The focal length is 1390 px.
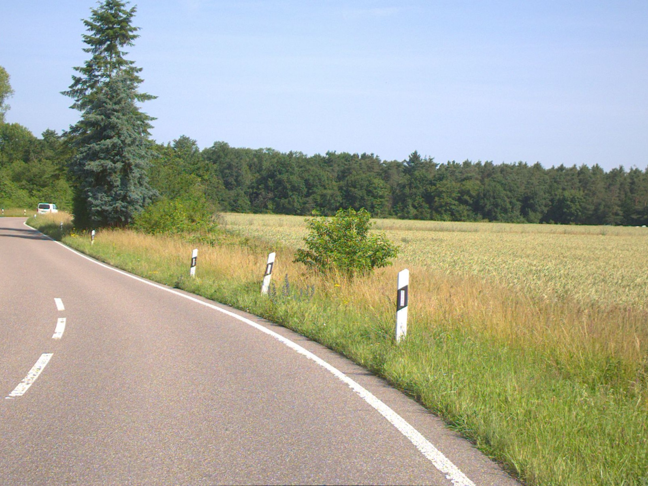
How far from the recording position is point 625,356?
13.8 meters

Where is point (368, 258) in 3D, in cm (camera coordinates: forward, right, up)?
(2881, 92, -32)

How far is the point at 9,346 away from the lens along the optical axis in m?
16.9

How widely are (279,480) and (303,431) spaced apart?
1.74 m

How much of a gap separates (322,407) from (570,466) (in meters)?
3.70

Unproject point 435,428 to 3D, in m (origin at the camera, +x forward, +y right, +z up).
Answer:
(10.16, 0.81, -1.35)

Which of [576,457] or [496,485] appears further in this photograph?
[576,457]

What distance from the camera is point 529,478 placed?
8.11 m

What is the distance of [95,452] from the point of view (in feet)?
30.2

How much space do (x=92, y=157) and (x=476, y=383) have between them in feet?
225

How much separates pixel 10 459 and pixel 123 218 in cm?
6945

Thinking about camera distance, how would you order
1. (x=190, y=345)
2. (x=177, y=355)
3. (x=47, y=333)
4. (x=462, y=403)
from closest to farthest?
(x=462, y=403) → (x=177, y=355) → (x=190, y=345) → (x=47, y=333)

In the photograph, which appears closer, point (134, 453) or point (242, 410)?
point (134, 453)

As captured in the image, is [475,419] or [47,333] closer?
[475,419]

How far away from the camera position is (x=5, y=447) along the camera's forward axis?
372 inches

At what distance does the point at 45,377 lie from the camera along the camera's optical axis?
13539mm

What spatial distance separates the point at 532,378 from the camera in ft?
41.0

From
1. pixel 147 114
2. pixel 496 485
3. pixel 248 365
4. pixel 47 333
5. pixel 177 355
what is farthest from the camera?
pixel 147 114

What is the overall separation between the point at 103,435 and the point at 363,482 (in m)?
2.52

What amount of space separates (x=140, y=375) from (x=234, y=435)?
3996mm

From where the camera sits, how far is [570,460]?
26.5 ft

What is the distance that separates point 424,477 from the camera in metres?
8.37

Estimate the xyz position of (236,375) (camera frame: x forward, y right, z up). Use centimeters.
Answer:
(1367, -86, -129)
